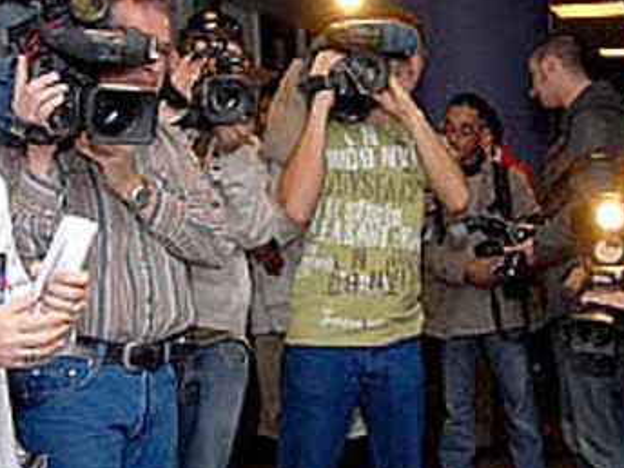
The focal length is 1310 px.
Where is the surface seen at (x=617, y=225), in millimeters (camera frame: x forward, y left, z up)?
(2645, -624, 17)

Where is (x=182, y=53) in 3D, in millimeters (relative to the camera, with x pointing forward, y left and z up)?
(2977, 288, 403)

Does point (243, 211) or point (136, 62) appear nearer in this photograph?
point (136, 62)

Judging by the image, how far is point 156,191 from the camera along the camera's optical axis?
2.41 metres

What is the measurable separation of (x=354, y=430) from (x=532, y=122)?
3.43 m

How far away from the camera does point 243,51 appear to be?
3.02 m

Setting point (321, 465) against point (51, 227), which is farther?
point (321, 465)

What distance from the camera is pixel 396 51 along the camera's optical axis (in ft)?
9.67

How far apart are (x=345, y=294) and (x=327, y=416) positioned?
0.28 meters

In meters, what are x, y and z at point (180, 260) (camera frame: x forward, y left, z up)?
(2.53, 0.25, -0.05)

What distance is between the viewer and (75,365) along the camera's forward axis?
221cm

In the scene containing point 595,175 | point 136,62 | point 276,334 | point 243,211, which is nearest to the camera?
point 136,62

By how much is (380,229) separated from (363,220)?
45 millimetres

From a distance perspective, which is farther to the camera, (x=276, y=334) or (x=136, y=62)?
(x=276, y=334)

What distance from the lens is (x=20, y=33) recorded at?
2.19 metres

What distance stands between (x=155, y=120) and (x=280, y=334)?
1896 mm

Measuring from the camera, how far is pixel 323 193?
297 cm

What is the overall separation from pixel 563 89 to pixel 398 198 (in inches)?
60.3

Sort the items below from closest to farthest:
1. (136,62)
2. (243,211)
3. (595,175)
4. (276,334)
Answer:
(136,62)
(243,211)
(595,175)
(276,334)

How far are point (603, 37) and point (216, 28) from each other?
27.6 feet

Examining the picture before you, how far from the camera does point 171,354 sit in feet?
7.83

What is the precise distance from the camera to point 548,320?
13.4 ft

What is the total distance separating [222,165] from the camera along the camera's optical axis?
117 inches
